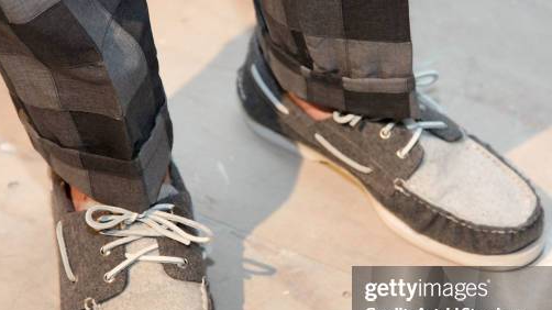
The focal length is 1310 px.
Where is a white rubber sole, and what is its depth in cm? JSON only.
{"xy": [398, 223], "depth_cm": 111.9}
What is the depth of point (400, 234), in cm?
112.3
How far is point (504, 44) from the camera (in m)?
1.339
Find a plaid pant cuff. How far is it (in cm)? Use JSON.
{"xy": [341, 87], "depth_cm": 109.8}
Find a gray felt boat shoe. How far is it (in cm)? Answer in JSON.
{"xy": [411, 173], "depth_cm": 110.3}
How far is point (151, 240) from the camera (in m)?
1.041
